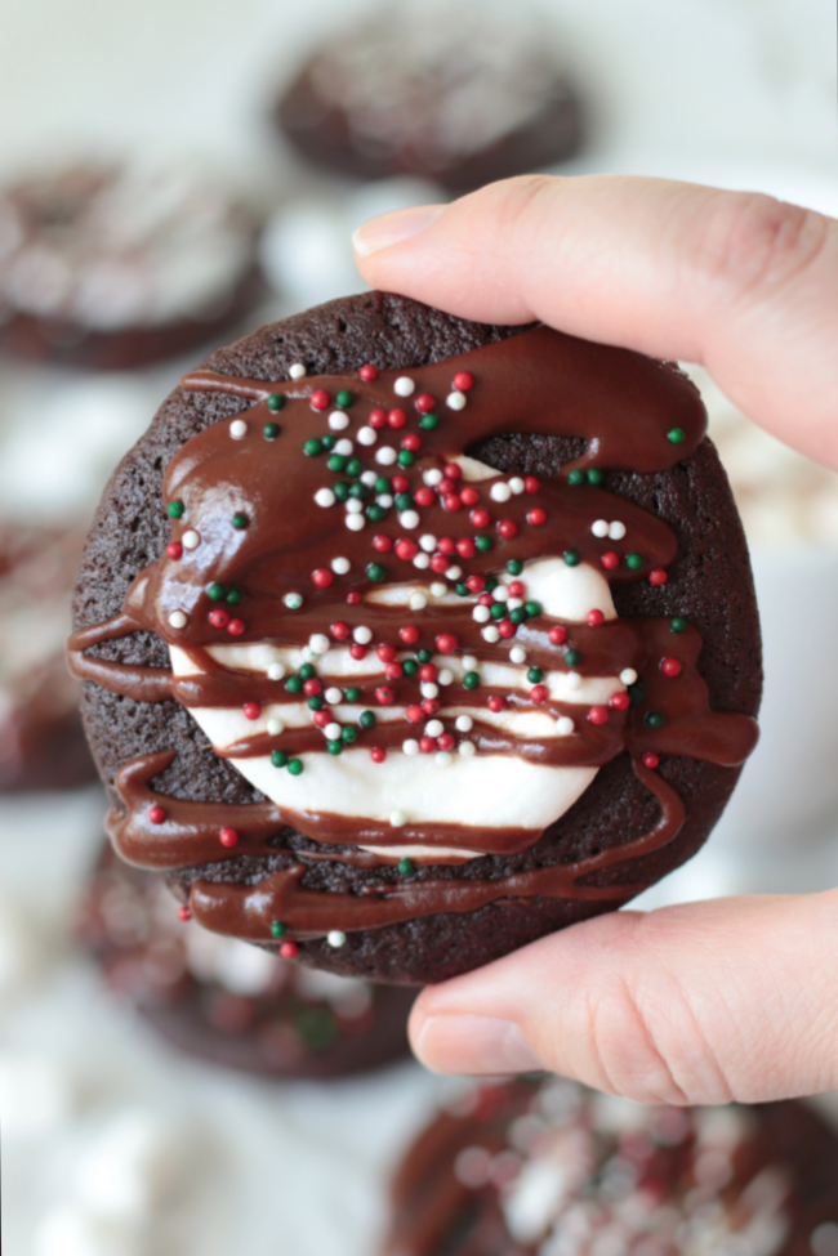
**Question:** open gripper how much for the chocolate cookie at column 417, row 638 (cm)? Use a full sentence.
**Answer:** To grasp the chocolate cookie at column 417, row 638, the gripper must open about 6.9 centimeters.

